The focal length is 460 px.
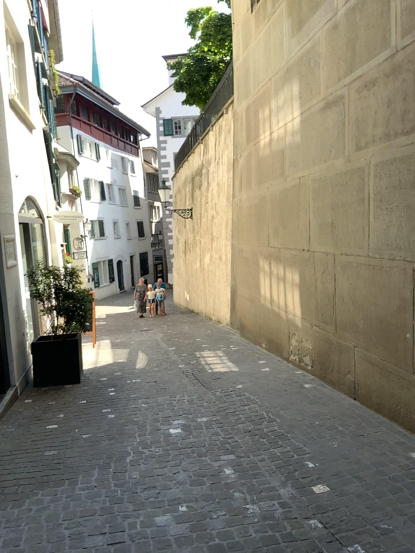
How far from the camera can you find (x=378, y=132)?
12.9 feet

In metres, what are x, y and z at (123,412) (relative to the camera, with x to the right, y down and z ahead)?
(-0.88, 1.42, 4.76)

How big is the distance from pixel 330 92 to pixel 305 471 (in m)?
3.66

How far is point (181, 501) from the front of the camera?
9.63 ft

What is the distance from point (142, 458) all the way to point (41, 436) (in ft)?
3.89

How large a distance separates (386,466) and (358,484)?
32 centimetres

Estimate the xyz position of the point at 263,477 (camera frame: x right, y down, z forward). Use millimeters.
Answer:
(385, 1411, 3213)

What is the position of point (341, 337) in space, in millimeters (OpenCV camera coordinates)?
(1394, 651, 4832)

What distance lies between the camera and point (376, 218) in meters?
4.02

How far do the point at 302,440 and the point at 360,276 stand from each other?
1.60 m

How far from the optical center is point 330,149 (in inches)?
190

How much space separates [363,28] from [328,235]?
1.98 m

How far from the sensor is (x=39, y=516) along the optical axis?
284cm

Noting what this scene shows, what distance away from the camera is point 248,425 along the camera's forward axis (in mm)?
4207

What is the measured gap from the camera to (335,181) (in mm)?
4766

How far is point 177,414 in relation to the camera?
15.1ft

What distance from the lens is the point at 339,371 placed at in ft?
16.2
